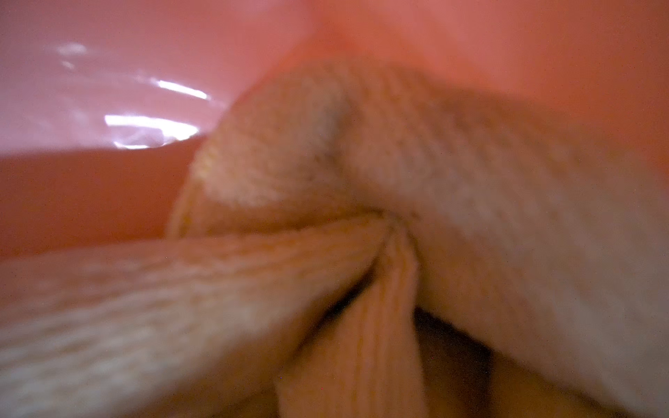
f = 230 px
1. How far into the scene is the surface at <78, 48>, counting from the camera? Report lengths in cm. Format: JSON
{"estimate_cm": 5.7}
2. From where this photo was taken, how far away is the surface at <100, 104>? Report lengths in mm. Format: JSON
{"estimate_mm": 60}
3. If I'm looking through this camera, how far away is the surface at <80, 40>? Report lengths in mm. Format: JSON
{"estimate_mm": 57}
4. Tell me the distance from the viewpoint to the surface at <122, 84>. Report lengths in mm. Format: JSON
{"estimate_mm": 60}
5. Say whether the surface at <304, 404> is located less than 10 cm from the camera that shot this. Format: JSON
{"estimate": true}
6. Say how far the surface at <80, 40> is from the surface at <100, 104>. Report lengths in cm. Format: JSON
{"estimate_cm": 1.4}
